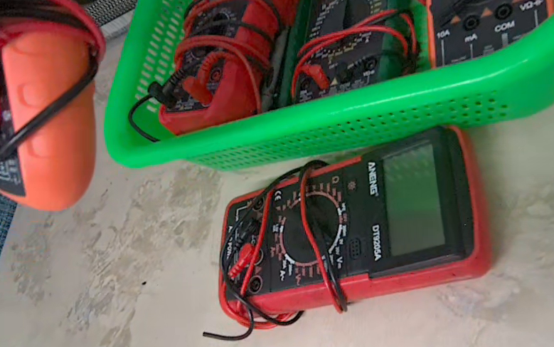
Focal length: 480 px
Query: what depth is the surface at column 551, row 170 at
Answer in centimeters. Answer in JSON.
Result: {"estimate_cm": 26.6}
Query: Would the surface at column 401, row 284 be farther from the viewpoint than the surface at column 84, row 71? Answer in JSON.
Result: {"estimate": true}
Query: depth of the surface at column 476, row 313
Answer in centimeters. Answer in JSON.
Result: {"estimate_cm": 26.1}
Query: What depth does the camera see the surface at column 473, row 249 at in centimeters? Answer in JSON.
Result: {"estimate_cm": 24.8}
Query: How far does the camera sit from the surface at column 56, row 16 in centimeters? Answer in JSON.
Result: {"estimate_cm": 18.8}
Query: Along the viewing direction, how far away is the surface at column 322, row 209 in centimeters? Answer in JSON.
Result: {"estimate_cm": 31.6}
